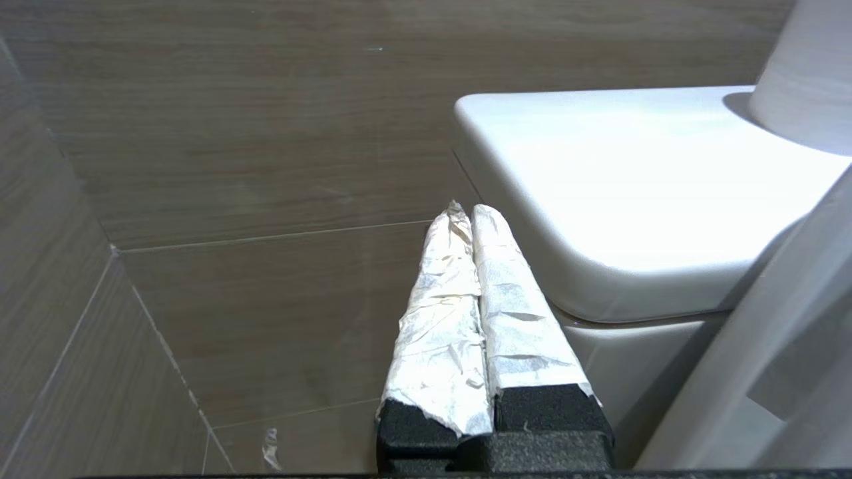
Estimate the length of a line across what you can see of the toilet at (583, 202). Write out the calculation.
True span ≈ 17.0 cm
Edge pixels: (455, 110), (731, 309)
Apparent span = √((731 − 455)² + (309 − 110)²) = 340 px
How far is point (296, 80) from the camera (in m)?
0.327
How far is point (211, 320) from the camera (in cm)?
44.4
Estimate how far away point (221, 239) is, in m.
0.391
